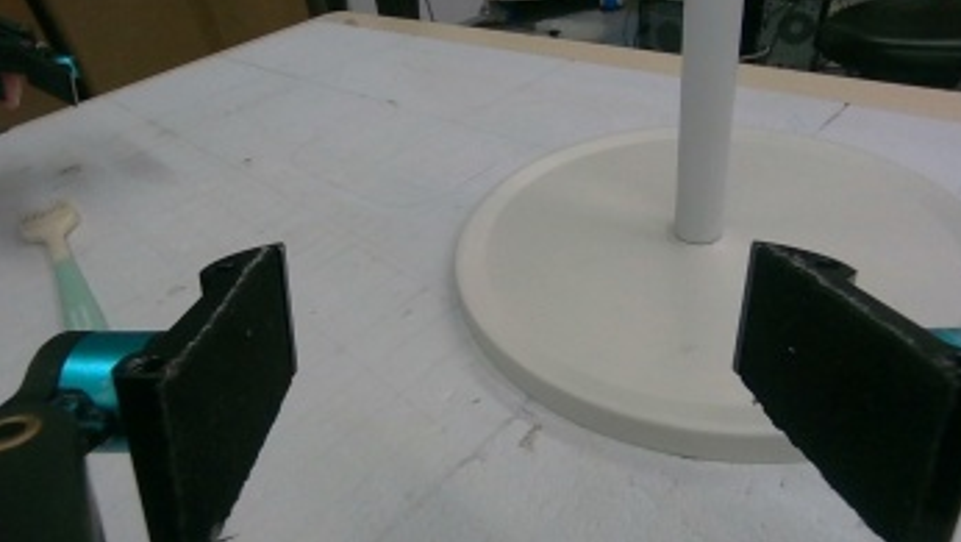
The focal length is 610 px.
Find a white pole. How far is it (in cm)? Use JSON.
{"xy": [712, 104], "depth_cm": 21.4}
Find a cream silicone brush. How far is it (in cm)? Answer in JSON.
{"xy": [45, 226], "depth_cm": 38.3}
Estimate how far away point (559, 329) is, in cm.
21.9
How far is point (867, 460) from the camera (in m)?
0.073
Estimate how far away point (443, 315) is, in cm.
25.3
